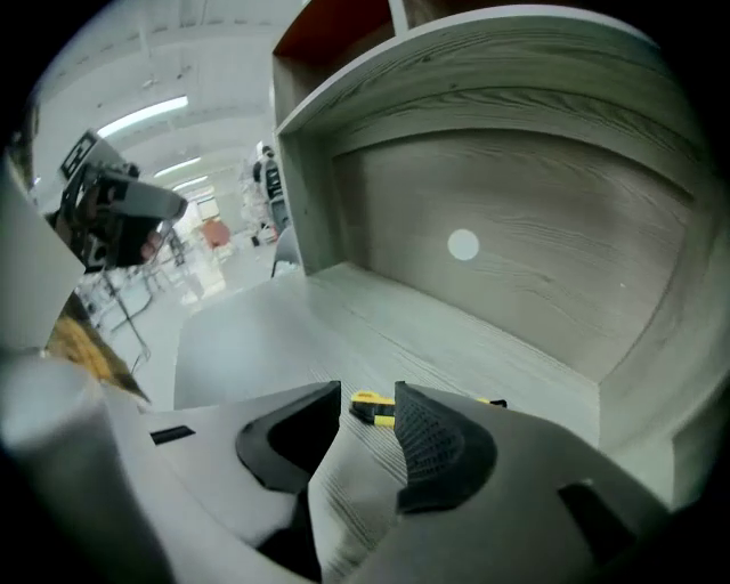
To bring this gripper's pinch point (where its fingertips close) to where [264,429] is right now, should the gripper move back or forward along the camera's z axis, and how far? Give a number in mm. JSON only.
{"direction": "back", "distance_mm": 58}

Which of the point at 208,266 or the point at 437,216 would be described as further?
the point at 208,266

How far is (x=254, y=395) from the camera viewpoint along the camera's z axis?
17.0 cm

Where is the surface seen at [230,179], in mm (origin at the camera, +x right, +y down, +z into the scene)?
(-3409, -2937, 3224)

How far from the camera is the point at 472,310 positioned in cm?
27.2

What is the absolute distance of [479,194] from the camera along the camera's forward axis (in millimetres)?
191

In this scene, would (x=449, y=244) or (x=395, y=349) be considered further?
(x=449, y=244)

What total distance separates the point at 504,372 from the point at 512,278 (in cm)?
13.1

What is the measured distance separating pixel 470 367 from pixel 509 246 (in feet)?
0.564

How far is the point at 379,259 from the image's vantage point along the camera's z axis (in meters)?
0.401

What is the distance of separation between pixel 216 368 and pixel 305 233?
0.326 m

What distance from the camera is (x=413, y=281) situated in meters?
0.352

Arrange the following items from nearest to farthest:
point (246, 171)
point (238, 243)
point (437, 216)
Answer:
point (437, 216) → point (246, 171) → point (238, 243)

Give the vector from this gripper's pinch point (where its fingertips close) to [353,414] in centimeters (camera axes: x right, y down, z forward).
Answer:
(-0.5, 6.9, 4.6)

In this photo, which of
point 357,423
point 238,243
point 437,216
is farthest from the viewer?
point 238,243

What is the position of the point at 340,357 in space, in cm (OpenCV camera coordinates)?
(-3.2, 8.5, 22.1)

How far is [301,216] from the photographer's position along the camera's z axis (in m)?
0.357

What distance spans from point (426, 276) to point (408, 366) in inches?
7.32

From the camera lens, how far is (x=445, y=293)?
0.304 m

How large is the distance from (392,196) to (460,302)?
234 mm

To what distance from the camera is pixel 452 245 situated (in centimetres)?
25.9

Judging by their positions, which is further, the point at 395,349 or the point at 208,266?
the point at 208,266

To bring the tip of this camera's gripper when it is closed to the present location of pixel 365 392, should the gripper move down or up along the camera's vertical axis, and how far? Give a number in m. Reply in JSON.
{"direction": "down", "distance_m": 0.051}

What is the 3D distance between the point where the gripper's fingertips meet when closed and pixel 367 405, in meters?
0.073

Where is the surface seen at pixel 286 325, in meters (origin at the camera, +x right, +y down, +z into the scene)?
(-0.134, 0.054, 0.278)

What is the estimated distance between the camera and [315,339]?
251mm

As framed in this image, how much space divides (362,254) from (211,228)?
4269mm
